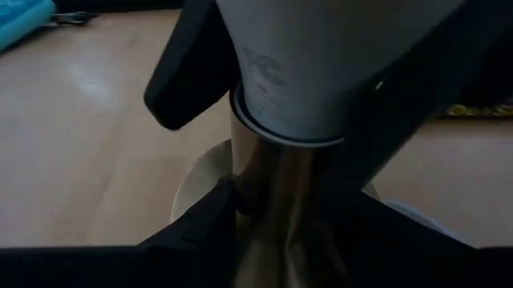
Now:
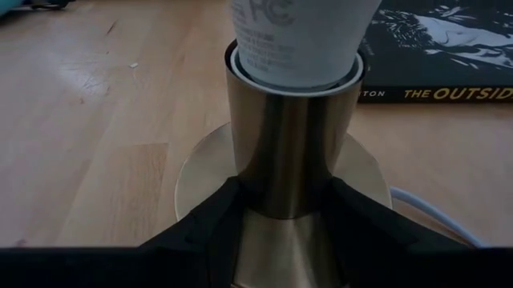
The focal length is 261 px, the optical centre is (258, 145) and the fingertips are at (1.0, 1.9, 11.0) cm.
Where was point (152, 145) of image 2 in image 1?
[172, 158]
